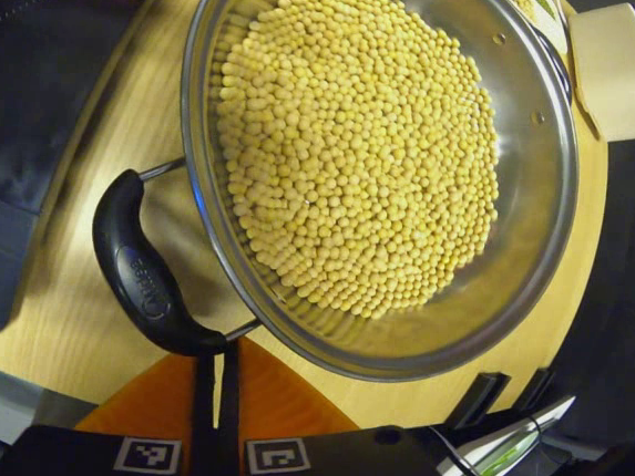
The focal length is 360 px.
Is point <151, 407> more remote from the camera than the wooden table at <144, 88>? No.
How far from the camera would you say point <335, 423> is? Roughly 8.7 centimeters.
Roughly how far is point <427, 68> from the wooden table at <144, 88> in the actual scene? It comes to 18.9 centimeters.
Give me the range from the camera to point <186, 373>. Roughly 10.6 centimeters.
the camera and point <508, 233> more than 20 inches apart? No.
